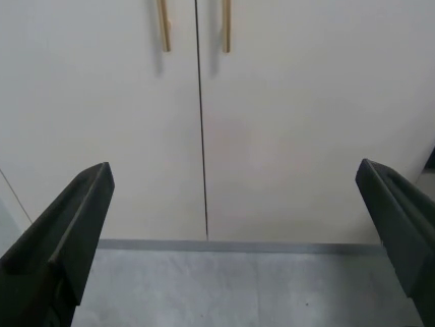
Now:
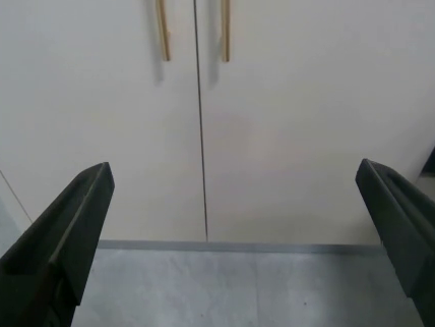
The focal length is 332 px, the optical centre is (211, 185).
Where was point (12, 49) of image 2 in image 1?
[12, 41]
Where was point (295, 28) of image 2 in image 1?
[296, 19]
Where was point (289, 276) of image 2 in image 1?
[290, 276]
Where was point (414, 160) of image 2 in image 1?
[415, 158]
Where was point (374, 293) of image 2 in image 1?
[377, 294]
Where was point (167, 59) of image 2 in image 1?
[167, 50]
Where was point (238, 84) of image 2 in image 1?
[239, 77]
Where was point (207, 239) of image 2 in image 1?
[208, 239]
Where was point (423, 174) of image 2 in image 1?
[425, 171]
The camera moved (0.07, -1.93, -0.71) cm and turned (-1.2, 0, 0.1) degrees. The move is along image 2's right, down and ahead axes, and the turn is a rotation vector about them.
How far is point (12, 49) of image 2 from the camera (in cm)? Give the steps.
Same point in image 1: (12, 41)
Lens distortion: small
With the camera's turn undone = (12, 41) rotated by (1.2, 0, -0.1) degrees = (10, 33)
Shift in y = 33 − 49 = -16 px
Pixels from centre = 33 − 185 = -152 px
Depth = (focal length × move down − pixels from centre × move ahead) ÷ shift = (332 × (-1.93) − (-152) × (-0.71)) ÷ (-16) = (-640.76 − 107.92) ÷ (-16) = -748.68 ÷ (-16) = 46.8 cm
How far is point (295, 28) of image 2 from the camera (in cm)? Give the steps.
Same point in image 1: (296, 19)
Lens distortion: small
With the camera's turn undone = (296, 19) rotated by (1.2, 0, -0.1) degrees = (297, 10)
Shift in y = 10 − 28 = -18 px
Pixels from centre = 10 − 185 = -175 px
Depth = (focal length × move down − pixels from centre × move ahead) ÷ shift = (332 × (-1.93) − (-175) × (-0.71)) ÷ (-18) = (-640.76 − 124.25) ÷ (-18) = -765.01 ÷ (-18) = 42.5 cm
